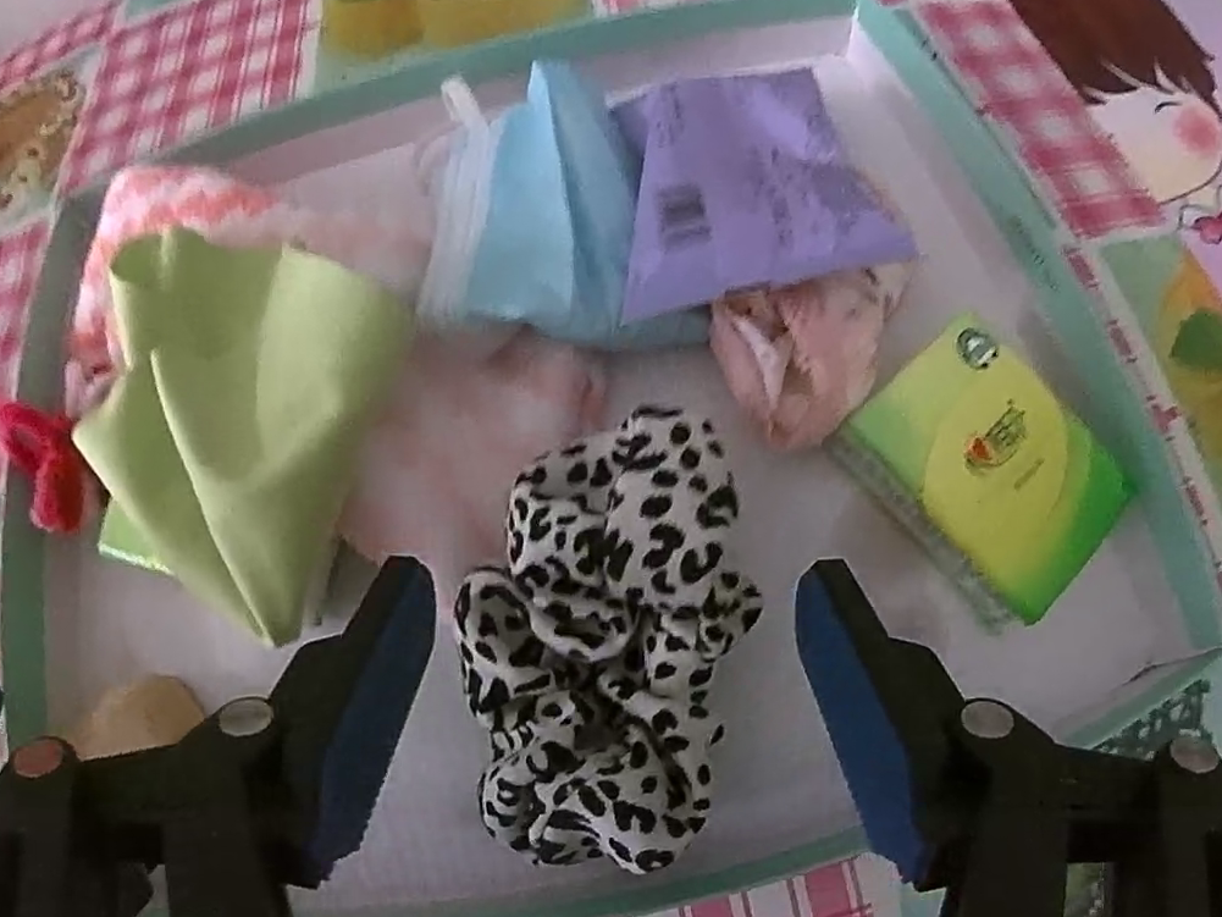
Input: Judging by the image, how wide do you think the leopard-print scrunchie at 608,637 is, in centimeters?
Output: That'd be about 5.2 cm.
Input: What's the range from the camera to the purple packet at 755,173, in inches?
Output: 6.4 in from the camera.
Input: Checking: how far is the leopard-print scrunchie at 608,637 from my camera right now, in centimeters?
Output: It's roughly 13.1 cm from the lens.
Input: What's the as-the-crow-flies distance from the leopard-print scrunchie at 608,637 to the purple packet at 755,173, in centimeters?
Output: Straight line: 10.4 cm.
